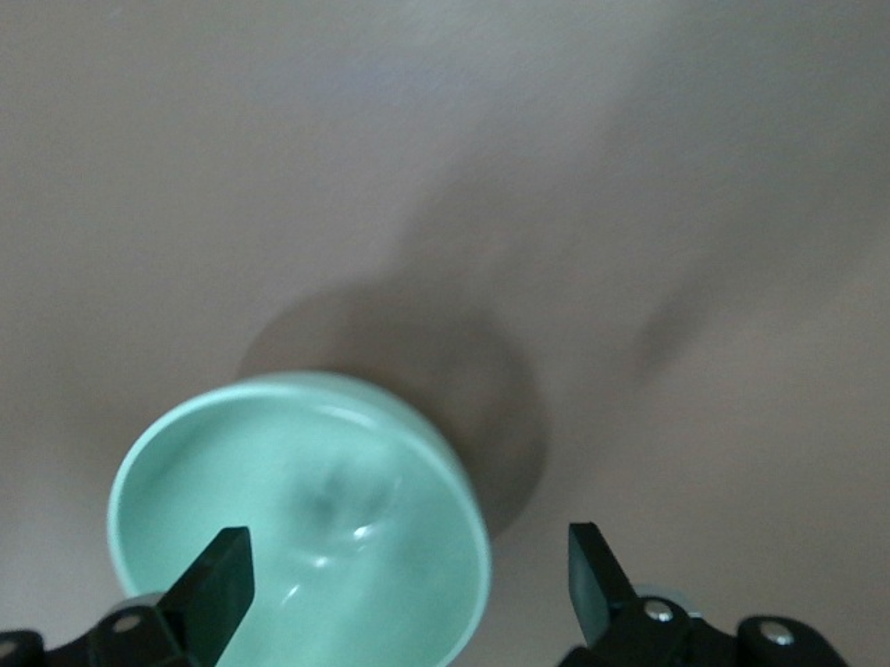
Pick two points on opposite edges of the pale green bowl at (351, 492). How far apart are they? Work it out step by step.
True size ~ 12.5 cm
Edges: (109, 519), (481, 519)
Size in the image = 481 - 109 = 372 px
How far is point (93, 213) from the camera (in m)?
0.208
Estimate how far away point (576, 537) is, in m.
0.138
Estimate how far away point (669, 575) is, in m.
0.235
